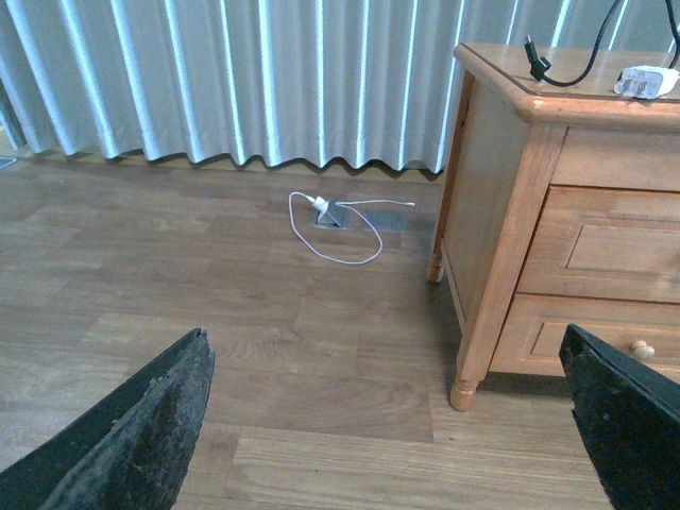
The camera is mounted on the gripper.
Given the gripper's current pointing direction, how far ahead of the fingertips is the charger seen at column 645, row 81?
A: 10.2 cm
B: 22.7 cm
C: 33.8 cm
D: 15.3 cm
C: 33.8 cm

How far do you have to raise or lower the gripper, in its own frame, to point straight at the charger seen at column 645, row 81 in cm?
1.7 cm up

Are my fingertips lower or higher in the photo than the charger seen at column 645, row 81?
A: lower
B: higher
A: lower

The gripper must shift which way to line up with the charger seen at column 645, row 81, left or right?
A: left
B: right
B: right

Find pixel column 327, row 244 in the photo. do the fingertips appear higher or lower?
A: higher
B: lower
B: lower

